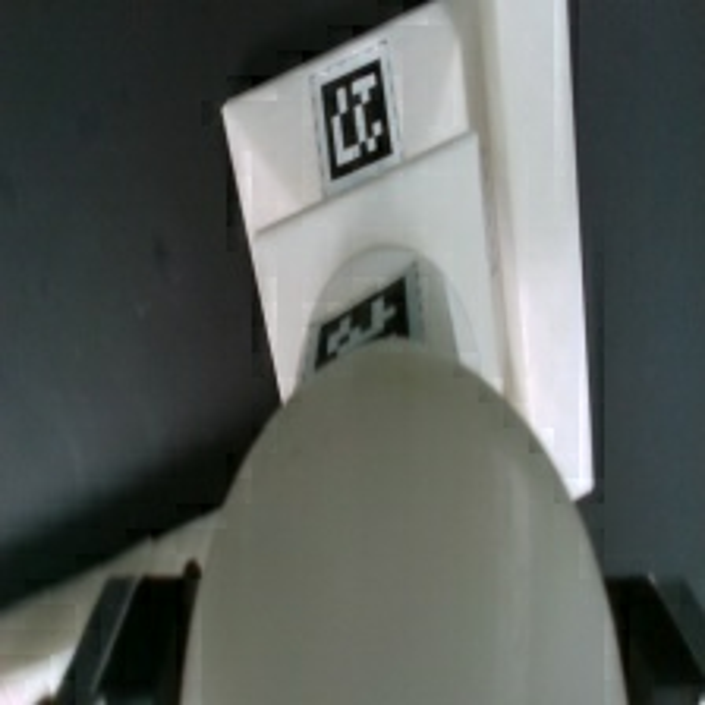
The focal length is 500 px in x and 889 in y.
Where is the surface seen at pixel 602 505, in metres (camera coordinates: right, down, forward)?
(0.107, 0.039, 0.218)

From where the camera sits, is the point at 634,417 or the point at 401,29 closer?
the point at 401,29

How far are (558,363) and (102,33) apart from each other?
0.168m

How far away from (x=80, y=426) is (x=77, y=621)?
44mm

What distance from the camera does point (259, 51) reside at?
17.3 cm

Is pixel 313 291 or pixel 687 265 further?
pixel 687 265

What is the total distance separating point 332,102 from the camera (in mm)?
163

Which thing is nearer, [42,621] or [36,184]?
[36,184]

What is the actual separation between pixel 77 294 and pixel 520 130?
0.162 m

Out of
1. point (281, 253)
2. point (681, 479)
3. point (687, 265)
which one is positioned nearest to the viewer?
point (281, 253)

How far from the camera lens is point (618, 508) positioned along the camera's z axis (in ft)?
0.719

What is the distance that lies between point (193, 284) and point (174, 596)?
111 mm

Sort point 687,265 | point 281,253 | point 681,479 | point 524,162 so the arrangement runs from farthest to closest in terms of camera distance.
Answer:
1. point 681,479
2. point 687,265
3. point 524,162
4. point 281,253

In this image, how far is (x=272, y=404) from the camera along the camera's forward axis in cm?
20.2

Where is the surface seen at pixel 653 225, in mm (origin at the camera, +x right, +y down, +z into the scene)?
(114, -26, 193)

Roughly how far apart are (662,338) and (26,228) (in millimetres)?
247

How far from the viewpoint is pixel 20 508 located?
20.7 centimetres

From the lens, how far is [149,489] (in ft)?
0.681

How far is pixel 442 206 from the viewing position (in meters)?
0.122

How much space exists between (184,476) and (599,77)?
7.19 inches

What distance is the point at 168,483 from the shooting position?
8.17 inches

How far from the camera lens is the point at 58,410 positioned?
199 mm

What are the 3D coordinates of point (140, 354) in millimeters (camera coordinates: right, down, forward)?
(-85, 2, 195)
